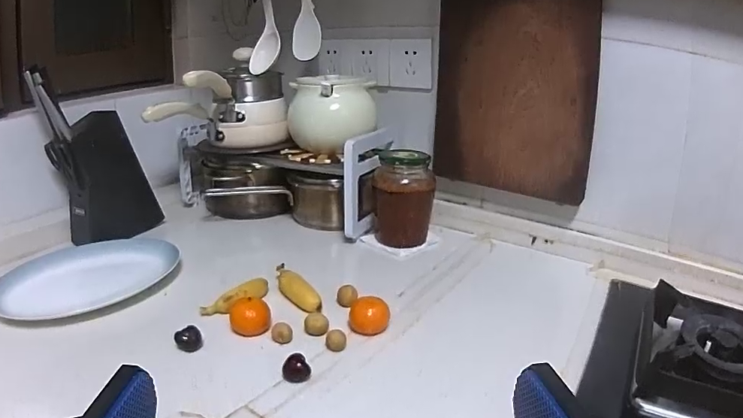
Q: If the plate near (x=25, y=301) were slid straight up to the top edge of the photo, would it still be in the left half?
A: Yes.
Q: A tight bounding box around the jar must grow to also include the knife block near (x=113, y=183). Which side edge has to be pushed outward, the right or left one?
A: Left.
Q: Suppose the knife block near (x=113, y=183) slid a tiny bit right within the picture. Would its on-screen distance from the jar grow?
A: No.
